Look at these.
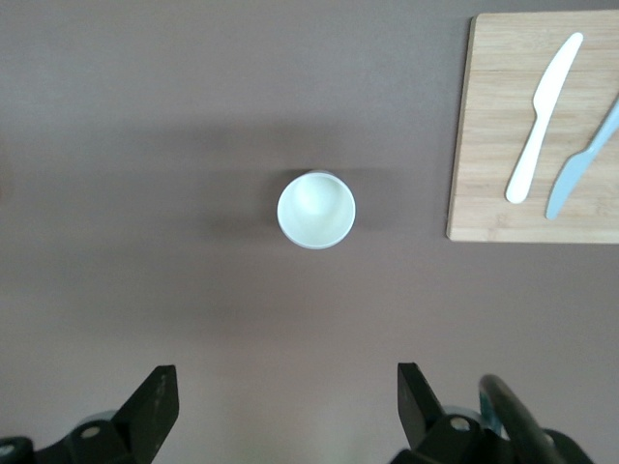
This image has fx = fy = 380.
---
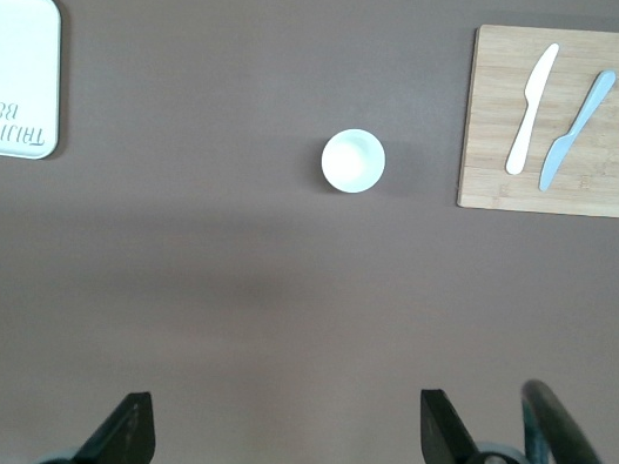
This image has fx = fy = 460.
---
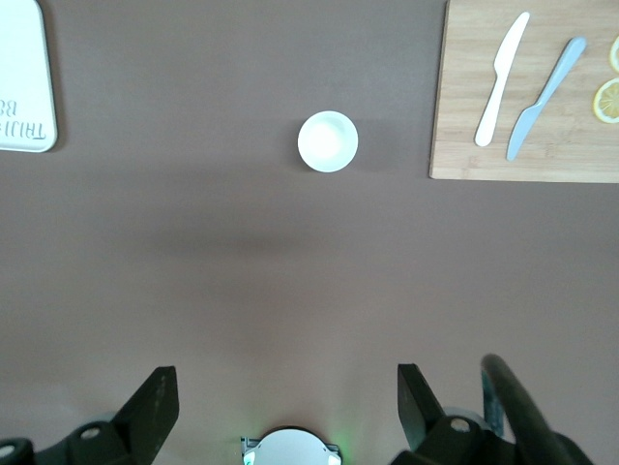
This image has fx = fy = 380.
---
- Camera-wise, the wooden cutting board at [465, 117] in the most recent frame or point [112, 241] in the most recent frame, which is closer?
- the wooden cutting board at [465, 117] in the most recent frame
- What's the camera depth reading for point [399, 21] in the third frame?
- 506 mm
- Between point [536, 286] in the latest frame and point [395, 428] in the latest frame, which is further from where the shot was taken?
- point [395, 428] in the latest frame
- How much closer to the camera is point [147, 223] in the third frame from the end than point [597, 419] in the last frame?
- 213 mm
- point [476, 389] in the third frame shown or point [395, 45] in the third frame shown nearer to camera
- point [395, 45] in the third frame shown
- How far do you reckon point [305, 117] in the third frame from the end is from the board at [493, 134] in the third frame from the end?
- 205 mm
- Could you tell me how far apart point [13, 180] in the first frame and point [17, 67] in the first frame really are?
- 133 mm
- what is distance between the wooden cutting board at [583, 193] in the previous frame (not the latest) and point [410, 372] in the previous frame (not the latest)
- 354 mm
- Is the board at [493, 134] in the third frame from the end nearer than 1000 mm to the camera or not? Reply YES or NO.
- YES
